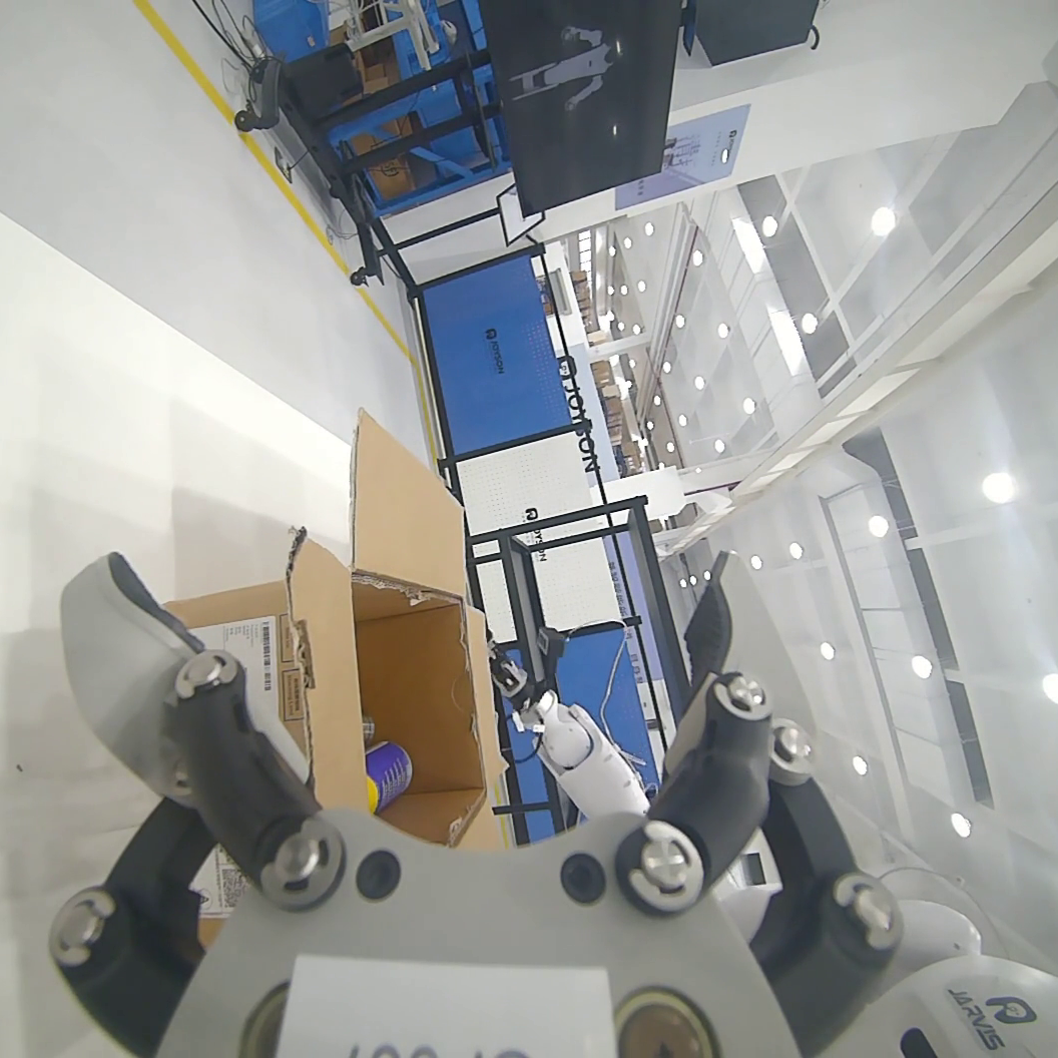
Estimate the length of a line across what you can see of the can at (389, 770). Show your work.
Actual size ≈ 6.3 cm
Edge pixels: (385, 742), (394, 802)
Size in pixels = √((394 − 385)² + (802 − 742)²) = 61 px
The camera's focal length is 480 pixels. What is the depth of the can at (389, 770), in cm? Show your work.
Depth = focal length × actual size ÷ size in pixels = 480 × 6.3 ÷ 61 = 49.6 cm
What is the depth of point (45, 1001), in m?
0.218
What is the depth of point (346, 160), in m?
2.516
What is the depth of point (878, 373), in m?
4.170
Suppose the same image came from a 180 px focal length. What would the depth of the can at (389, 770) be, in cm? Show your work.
Depth = focal length × actual size ÷ size in pixels = 180 × 6.3 ÷ 61 = 18.6 cm
